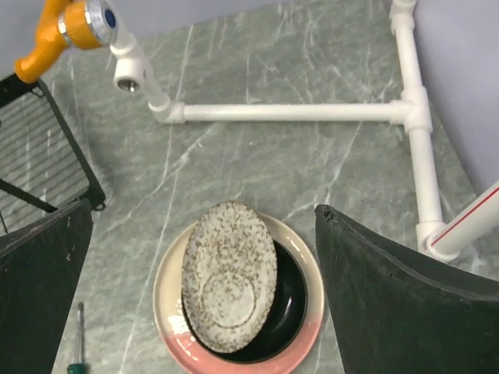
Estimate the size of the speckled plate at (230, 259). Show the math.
Physical size: about 17.5 cm
Edge pixels: (229, 201), (229, 352)
Apparent size = 352 - 201 = 151 px
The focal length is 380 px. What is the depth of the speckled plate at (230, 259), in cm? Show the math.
Distance = focal length * physical size / apparent size = 380 * 17.5 / 151 = 44.0 cm
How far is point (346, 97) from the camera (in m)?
0.571
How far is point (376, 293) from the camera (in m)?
0.090
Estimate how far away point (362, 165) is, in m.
0.520
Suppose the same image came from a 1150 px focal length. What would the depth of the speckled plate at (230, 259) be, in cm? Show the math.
Distance = focal length * physical size / apparent size = 1150 * 17.5 / 151 = 133.3 cm
